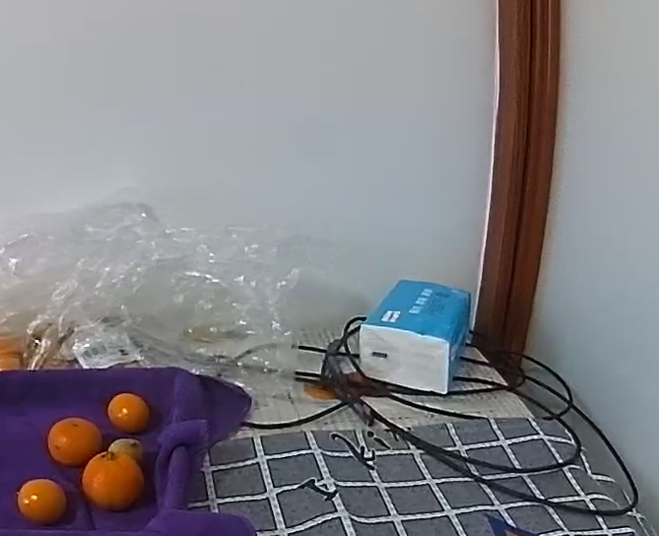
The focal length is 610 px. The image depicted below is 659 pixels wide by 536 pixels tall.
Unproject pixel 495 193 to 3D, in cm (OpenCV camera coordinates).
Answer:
(20.1, -9.6, 71.5)

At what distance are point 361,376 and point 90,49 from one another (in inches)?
16.75

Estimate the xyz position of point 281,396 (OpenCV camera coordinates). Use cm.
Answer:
(-4.3, 11.6, 53.8)

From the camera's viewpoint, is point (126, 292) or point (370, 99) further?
point (370, 99)

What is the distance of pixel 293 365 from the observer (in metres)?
0.581

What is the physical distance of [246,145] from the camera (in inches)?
25.07

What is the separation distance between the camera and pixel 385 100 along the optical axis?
0.661 meters

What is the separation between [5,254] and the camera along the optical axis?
1.831 feet

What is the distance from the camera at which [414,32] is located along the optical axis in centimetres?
64.4

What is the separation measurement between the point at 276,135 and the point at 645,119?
0.376m

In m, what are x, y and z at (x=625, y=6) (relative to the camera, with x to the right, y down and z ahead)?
(0.293, -0.267, 0.504)

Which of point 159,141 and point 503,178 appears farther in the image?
point 503,178

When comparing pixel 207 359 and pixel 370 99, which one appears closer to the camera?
pixel 207 359

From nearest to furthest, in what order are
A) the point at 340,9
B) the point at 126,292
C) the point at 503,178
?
the point at 126,292
the point at 340,9
the point at 503,178

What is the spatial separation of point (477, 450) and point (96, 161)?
1.523 feet

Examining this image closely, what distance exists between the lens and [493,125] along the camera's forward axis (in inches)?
27.59

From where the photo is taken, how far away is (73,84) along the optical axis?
56.7 cm

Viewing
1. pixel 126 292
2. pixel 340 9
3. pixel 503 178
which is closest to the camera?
pixel 126 292

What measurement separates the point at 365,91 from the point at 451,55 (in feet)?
0.373

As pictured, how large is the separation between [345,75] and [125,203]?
0.894ft

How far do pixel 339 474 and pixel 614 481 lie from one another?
10.26 inches

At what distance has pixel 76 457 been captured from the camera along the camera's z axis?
0.403 metres

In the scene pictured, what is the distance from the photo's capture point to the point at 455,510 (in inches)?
16.01
